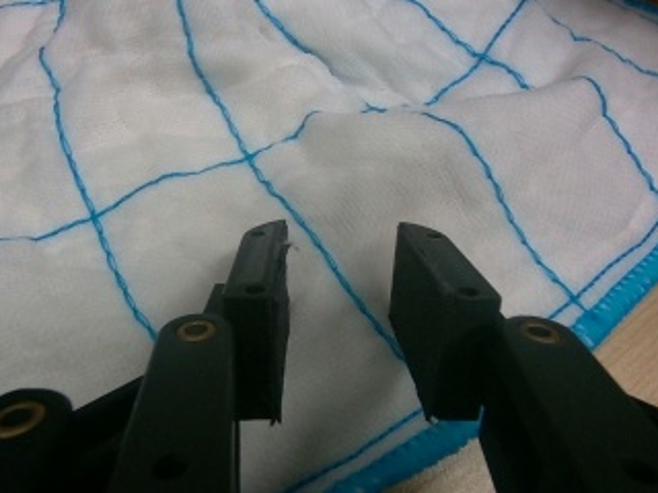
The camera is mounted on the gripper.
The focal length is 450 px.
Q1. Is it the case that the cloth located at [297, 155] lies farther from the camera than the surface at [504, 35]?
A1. no

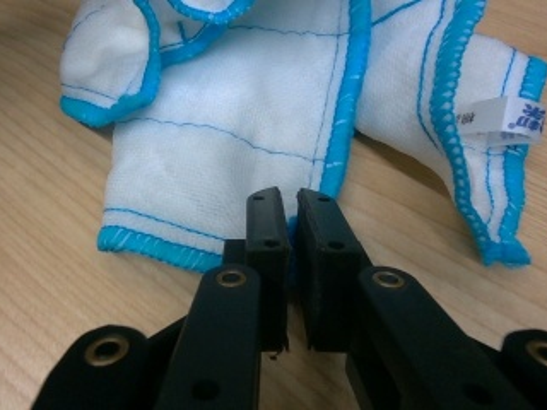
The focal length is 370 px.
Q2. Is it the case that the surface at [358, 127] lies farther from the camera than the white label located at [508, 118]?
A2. yes

